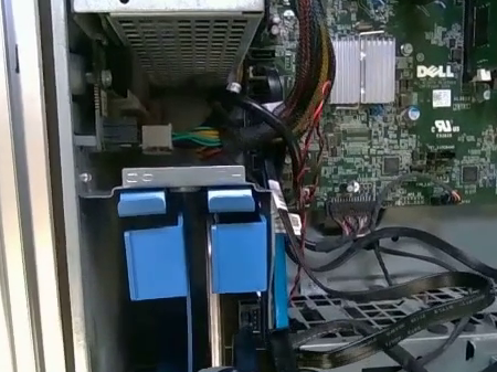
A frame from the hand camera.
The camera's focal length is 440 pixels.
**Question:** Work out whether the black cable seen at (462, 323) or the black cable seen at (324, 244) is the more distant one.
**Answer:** black cable seen at (324, 244)

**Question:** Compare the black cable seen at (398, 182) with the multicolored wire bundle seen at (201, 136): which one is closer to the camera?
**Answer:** multicolored wire bundle

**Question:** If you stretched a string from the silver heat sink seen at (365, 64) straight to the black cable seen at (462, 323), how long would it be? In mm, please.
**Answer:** 172

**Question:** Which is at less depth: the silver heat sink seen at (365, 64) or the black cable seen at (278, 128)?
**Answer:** black cable

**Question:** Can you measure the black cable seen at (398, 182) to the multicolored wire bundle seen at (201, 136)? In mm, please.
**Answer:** 155

